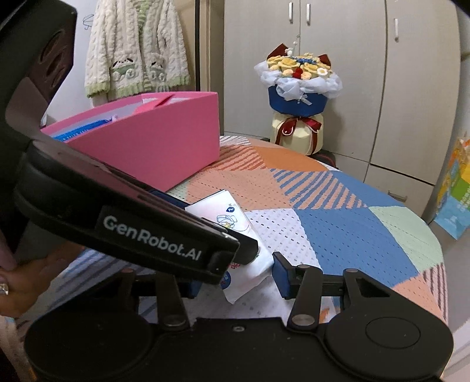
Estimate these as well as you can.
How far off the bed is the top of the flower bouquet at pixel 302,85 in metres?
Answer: Its top is 0.251 metres up.
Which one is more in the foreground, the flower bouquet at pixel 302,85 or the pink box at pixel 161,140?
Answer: The pink box is nearer.
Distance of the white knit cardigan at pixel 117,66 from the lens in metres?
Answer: Close to 0.748 metres.
